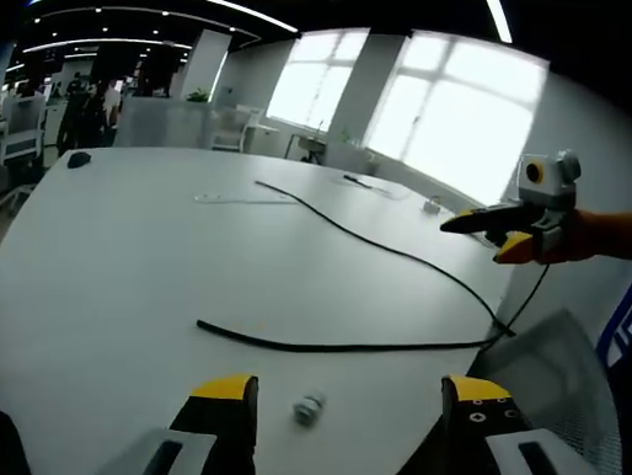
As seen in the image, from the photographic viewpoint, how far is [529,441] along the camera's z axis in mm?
38

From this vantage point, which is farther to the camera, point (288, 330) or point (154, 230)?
point (154, 230)

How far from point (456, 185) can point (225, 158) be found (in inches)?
88.46

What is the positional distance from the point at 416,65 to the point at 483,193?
1.818 meters

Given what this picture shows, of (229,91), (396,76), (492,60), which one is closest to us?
(492,60)

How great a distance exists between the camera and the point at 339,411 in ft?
0.675

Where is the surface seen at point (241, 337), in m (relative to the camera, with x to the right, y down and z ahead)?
(-0.082, 0.105, 0.257)

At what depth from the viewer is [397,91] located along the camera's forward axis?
2.793 metres

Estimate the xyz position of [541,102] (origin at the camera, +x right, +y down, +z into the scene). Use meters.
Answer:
(2.028, -1.369, 1.502)

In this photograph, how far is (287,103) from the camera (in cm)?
435.4

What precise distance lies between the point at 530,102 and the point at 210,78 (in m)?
6.300

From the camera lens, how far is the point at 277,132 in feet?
12.097

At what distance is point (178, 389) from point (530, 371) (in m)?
0.406

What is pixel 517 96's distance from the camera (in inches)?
67.22

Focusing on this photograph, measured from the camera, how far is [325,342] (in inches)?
11.39

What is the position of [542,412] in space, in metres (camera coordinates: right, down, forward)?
(0.229, 0.177, 0.142)

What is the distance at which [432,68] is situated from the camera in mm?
2391

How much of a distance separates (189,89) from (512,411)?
6.757m

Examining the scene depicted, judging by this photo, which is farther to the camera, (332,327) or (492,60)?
(492,60)

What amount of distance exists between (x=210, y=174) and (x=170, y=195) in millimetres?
241

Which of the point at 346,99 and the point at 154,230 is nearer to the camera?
the point at 154,230

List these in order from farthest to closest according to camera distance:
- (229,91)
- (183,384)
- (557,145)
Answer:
(229,91) > (557,145) > (183,384)

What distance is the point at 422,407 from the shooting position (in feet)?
0.741
